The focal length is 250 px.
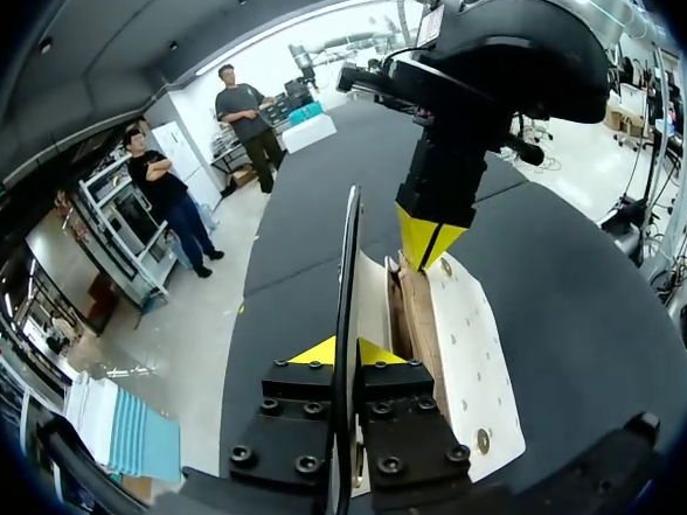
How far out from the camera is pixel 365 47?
5.665ft

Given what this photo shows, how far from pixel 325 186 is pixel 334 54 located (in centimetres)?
202.3

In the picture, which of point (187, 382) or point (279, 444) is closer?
point (279, 444)

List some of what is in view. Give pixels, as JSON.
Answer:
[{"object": "bag", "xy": [374, 307]}]

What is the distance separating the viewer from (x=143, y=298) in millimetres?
2622

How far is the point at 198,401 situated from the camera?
4.274 feet

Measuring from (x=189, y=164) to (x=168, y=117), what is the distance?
1.34 m

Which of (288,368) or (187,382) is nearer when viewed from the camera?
(288,368)

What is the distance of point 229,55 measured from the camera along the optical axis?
3.51 m

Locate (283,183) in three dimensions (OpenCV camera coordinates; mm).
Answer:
(-248, -301, 965)

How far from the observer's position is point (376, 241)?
471mm

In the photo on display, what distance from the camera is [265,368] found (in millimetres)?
354

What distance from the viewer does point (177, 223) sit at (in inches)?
84.52

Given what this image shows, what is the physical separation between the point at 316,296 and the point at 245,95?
3.00 meters

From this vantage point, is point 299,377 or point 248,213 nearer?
point 299,377

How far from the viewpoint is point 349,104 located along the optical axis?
2.14m

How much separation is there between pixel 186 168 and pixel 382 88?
5.14 meters

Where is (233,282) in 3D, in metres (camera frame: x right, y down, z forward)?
(-1.085, 0.245, 2.257)
